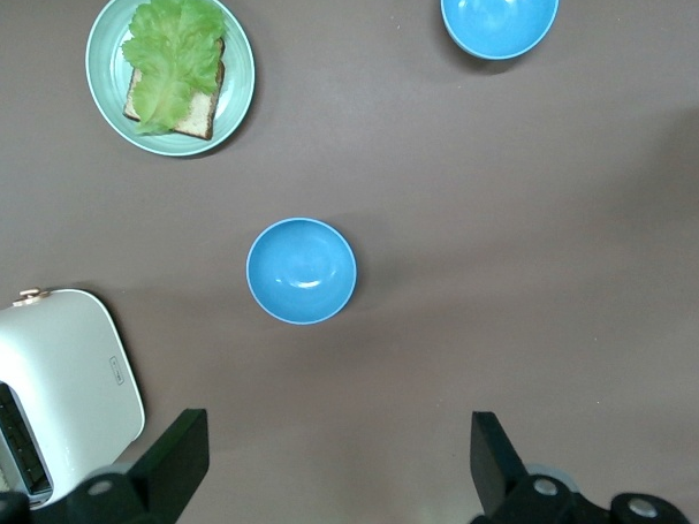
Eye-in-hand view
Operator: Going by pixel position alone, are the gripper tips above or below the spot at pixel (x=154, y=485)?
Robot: above
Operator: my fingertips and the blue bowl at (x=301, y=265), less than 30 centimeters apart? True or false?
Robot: false
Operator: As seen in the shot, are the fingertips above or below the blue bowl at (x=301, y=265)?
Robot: below
